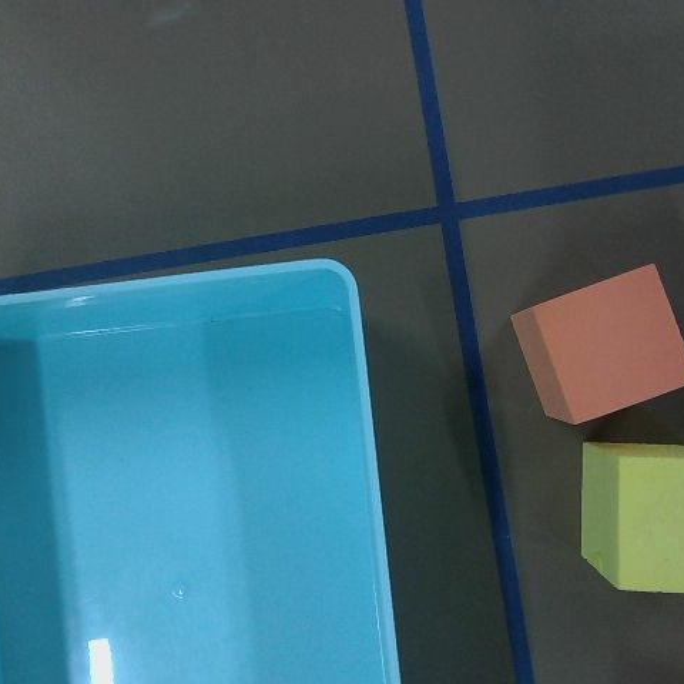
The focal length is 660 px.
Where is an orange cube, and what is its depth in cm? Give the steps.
Location: (604, 348)
Edge pixels: (530, 374), (675, 321)
Size in pixels = sqrt((675 - 530)^2 + (374 - 321)^2) = 154 px
Actual size: about 7.8 cm
Depth = focal length * actual size / size in pixels = 660 * 7.8 / 154 = 33.4 cm
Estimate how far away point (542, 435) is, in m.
0.377
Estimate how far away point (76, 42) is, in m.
0.391
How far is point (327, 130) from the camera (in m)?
0.384
